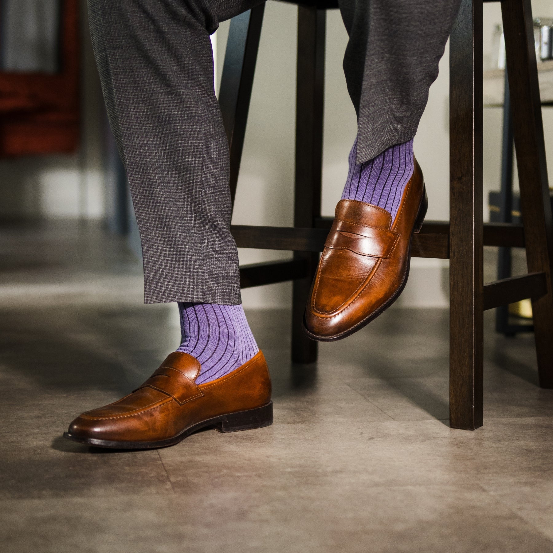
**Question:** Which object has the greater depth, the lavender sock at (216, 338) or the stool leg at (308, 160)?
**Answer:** The stool leg.

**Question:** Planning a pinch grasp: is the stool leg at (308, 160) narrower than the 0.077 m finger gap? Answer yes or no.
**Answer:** Yes.

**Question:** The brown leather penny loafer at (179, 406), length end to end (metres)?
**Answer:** Roughly 0.3 m.

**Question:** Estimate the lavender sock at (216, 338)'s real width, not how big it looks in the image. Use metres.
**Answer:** Roughly 0.1 m.

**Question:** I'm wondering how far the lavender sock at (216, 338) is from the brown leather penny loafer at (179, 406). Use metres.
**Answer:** Roughly 0.1 m.

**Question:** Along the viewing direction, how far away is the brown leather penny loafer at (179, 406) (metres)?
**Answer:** Roughly 1.4 m.

